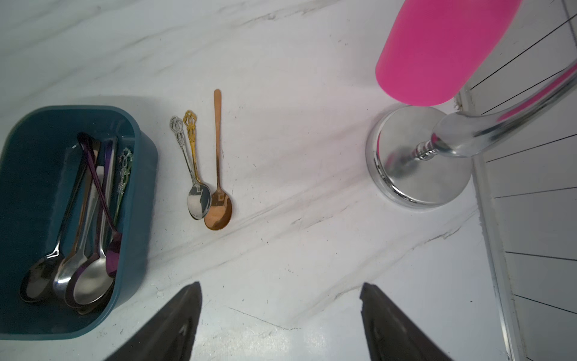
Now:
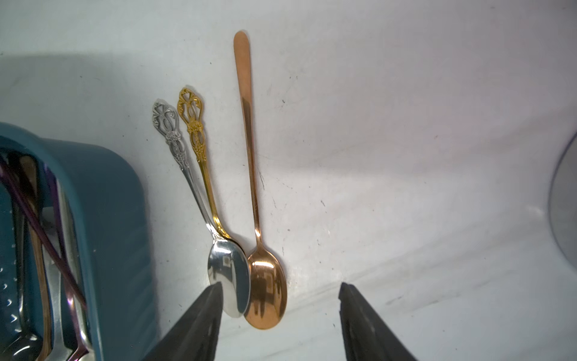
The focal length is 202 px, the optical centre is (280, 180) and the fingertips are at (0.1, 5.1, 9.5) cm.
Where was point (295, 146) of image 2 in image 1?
[241, 137]
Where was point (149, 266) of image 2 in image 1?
[152, 200]
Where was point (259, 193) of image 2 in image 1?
[220, 160]
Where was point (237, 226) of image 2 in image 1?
[207, 178]
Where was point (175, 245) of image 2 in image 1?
[169, 190]
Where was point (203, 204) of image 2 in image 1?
[190, 166]
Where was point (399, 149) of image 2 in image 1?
[291, 138]
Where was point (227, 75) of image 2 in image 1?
[209, 106]
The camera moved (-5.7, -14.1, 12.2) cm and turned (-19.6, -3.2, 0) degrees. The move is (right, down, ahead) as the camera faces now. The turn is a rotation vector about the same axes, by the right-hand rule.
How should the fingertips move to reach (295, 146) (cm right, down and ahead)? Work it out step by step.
In image 1: (241, 137)
Lens distortion: small
Without the rotation = (241, 137) rotated by (19.6, 3.2, 0) degrees = (248, 57)
Parallax in y = 57 - 146 = -89 px
Pixels from centre = 57 - 180 = -123 px
Depth = (focal length * move down - pixels from centre * move ahead) / parallax = (202 * (-14.1) - (-123) * 12.2) / (-89) = (-2848.2 - (-1500.6)) / (-89) = -1347.6 / (-89) = 15.1 cm
Right of the camera: about 1.2 cm
Down from the camera: about -2.4 cm
Offset = (right, down, depth) - fingertips = (1.2, -2.4, 15.1) - (0.1, 5.1, 9.5) = (1.1, -7.5, 5.6) cm
Would the fingertips close on that exact spot? no
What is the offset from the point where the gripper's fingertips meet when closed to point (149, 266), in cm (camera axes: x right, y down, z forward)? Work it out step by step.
In image 1: (152, 200)
Lens distortion: small
Without the rotation = (152, 200) rotated by (19.6, 3.2, 0) degrees = (164, 130)
Parallax in y = 130 - 266 = -136 px
Pixels from centre = 130 - 180 = -50 px
Depth = (focal length * move down - pixels from centre * move ahead) / parallax = (202 * (-14.1) - (-50) * 12.2) / (-136) = (-2848.2 - (-610)) / (-136) = -2238.2 / (-136) = 16.5 cm
Right of the camera: about -10.7 cm
Down from the camera: about 6.6 cm
Offset = (right, down, depth) - fingertips = (-10.7, 6.6, 16.5) - (0.1, 5.1, 9.5) = (-10.8, 1.5, 7.0) cm
Would the fingertips close on that exact spot? no
